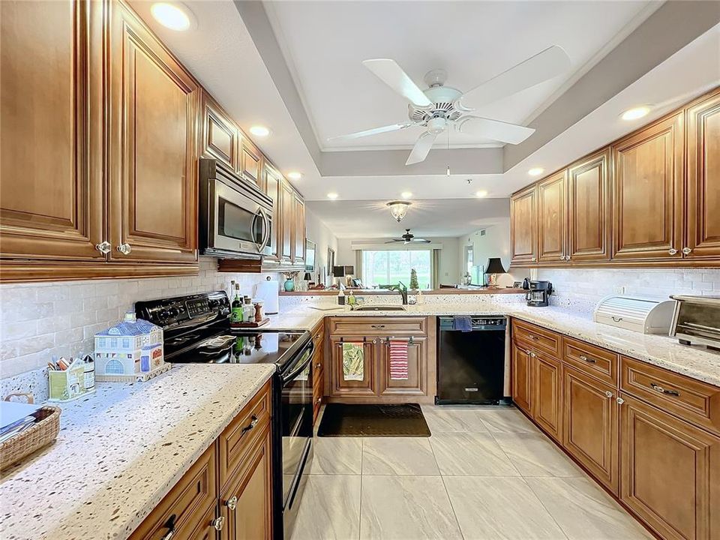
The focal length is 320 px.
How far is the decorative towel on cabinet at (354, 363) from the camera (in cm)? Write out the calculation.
Edges: (353, 342), (352, 381)
Physical size ≈ 37.1 cm
Size in pixels = √((353 − 352)² + (381 − 342)²) = 39 px
Depth = focal length × physical size / size in pixels = 320 × 37.1 / 39 = 304.4 cm
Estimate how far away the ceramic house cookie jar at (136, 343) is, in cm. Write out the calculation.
Edges: (94, 363), (170, 363)
Physical size ≈ 27.4 cm
Size in pixels = 170 − 94 = 76 px
Depth = focal length × physical size / size in pixels = 320 × 27.4 / 76 = 115.4 cm
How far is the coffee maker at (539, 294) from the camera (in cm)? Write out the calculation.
Edges: (525, 289), (553, 289)
Physical size ≈ 29.5 cm
Size in pixels = 553 − 525 = 28 px
Depth = focal length × physical size / size in pixels = 320 × 29.5 / 28 = 337.1 cm
